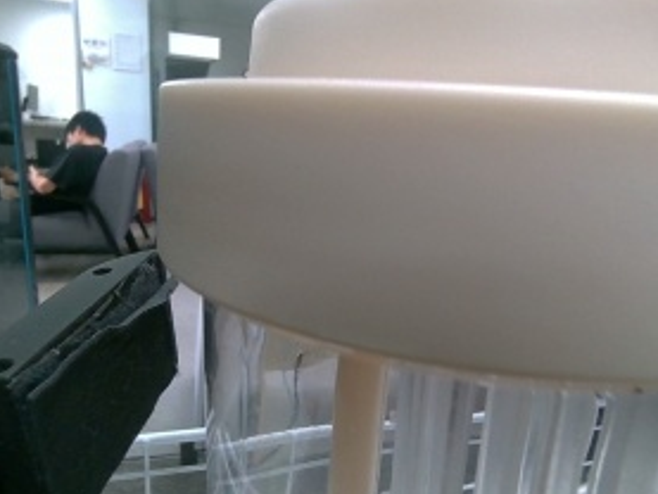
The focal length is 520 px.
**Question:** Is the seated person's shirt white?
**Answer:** No, it's black.

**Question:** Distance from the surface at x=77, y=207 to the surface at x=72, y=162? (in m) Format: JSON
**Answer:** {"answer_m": 0.28}

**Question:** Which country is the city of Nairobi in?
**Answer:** Nairobi is in Kenya.

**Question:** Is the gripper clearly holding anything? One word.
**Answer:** Unclear

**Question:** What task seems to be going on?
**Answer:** The gripper seems to be near a large beige round object, but the exact task isn't clear.

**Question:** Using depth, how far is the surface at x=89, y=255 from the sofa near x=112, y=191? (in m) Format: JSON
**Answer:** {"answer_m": 0.44}

